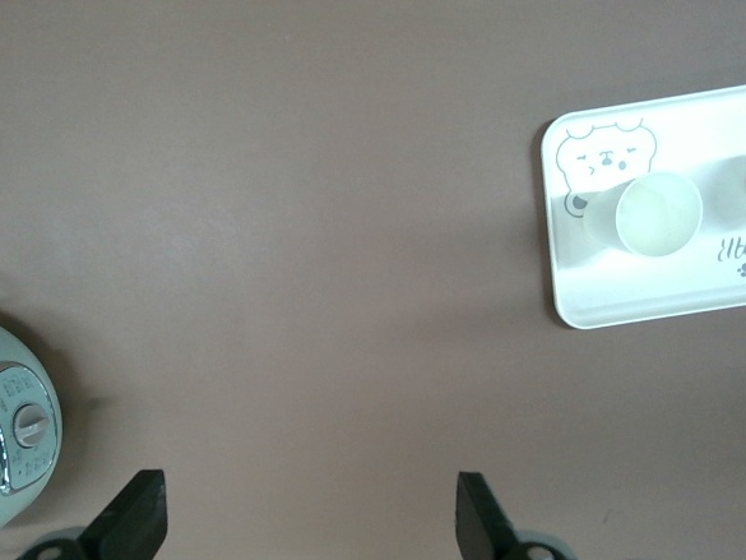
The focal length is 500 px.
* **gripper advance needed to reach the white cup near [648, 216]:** 29 centimetres
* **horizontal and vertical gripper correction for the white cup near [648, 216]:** 29 centimetres right / 12 centimetres up
